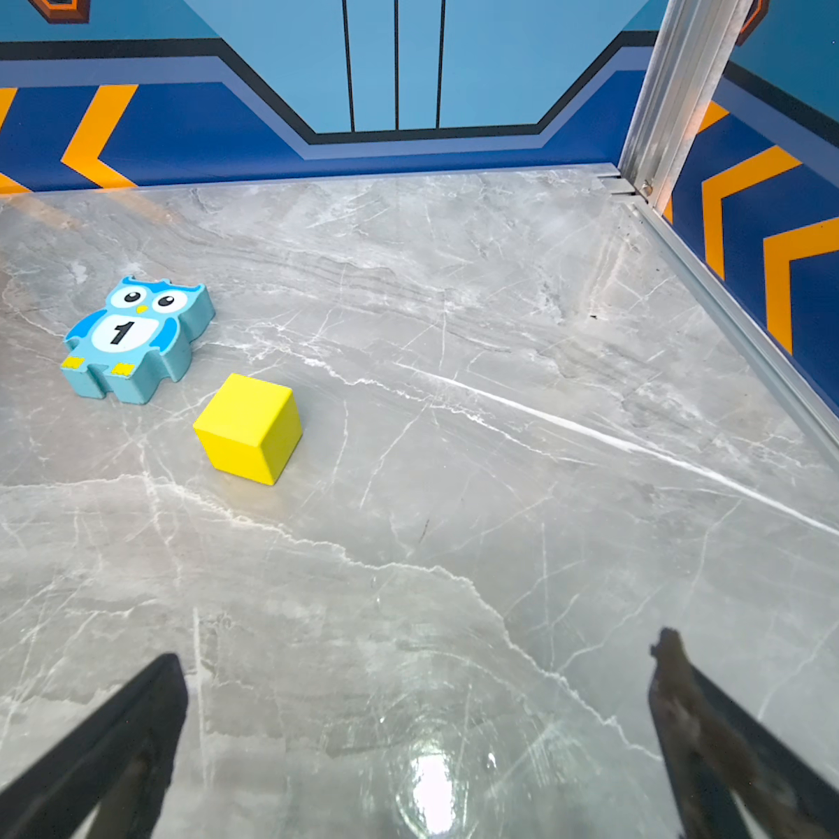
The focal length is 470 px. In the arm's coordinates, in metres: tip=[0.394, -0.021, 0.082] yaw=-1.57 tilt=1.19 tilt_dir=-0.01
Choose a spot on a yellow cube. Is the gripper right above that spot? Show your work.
Yellow cube: pixel (250, 426)
Spot straight below the gripper: (415, 743)
Error right in the image: about -0.067 m
Error up in the image: about 0.093 m
Image right, in the arm's axes = (cos(yaw), sin(yaw)) = (cos(-1.57), sin(-1.57)) = (0.001, -1.000)
Image up, in the arm's axes = (-sin(yaw), cos(yaw)) = (1.000, 0.001)
Move = error right * image right + error up * image up = -0.067 * (0.001, -1.000) + 0.093 * (1.000, 0.001) = (0.093, 0.067) m
Target = tip + move = (0.394, -0.021) + (0.093, 0.067) = (0.487, 0.046) m
Distance to move = sqrt(0.093^2 + 0.067^2) = 0.115 m
Lined up (within 0.02 m)? 0.115 >= 0.02, so no
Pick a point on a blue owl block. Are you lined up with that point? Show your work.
Blue owl block: pixel (135, 338)
Spot straight below the gripper: (415, 743)
Error right in the image: about -0.139 m
Error up in the image: about 0.150 m
Image right, in the arm's axes = (cos(yaw), sin(yaw)) = (cos(-1.57), sin(-1.57)) = (0.001, -1.000)
Image up, in the arm's axes = (-sin(yaw), cos(yaw)) = (1.000, 0.001)
Move = error right * image right + error up * image up = -0.139 * (0.001, -1.000) + 0.150 * (1.000, 0.001) = (0.150, 0.139) m
Target = tip + move = (0.394, -0.021) + (0.150, 0.139) = (0.544, 0.118) m
Distance to move = sqrt(0.150^2 + 0.139^2) = 0.205 m
Lined up (within 0.02 m)? 0.205 >= 0.02, so no
